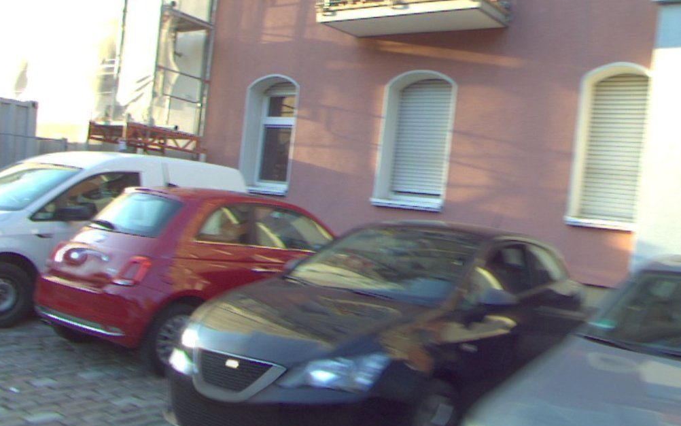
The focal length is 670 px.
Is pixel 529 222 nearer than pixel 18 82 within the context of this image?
Yes

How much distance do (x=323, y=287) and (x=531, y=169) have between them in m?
5.43

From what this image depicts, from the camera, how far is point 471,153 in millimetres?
9622

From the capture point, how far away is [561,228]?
8640 millimetres

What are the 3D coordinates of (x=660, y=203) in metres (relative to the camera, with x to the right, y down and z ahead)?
(3.80, -0.12, 7.52)

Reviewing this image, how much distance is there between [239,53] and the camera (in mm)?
13140

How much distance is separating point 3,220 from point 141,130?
5507mm

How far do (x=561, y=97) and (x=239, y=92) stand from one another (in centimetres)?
650

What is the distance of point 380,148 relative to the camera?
35.3 feet

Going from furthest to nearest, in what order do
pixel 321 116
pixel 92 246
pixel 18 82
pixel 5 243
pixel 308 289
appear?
pixel 18 82, pixel 321 116, pixel 5 243, pixel 92 246, pixel 308 289

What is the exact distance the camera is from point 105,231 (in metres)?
6.09

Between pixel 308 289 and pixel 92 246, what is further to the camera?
pixel 92 246

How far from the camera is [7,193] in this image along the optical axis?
7.45 metres

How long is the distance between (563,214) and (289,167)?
5.26 metres

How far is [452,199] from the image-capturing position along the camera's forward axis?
9.81 m

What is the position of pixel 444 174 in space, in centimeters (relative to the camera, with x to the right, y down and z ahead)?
(159, -57, 1017)

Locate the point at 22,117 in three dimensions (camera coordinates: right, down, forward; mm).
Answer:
(-5199, -1511, 12313)

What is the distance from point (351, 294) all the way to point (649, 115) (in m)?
5.24

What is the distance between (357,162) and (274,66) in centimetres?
265

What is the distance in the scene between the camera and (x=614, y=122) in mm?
8582

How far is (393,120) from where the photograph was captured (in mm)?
10898

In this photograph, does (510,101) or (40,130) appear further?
(40,130)

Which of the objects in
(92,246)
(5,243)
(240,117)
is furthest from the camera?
(240,117)
